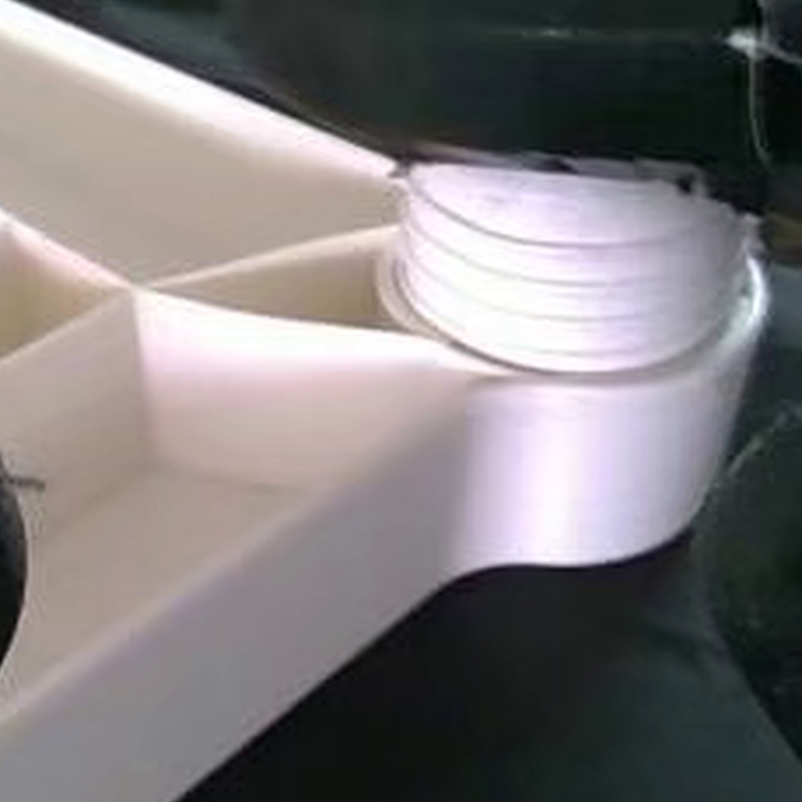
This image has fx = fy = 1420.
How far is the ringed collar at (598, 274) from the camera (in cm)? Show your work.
Physical span ≈ 4.8 cm
Endpoints: (388, 259), (737, 285)
Span in the image = √((737 − 388)² + (285 − 259)²) = 350 px
Distance = focal length × physical span ÷ span in the image = 1420 × 4.8 ÷ 350 = 19.5 cm
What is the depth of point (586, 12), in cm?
14.5
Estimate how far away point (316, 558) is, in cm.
18.8
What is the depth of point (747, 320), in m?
0.208
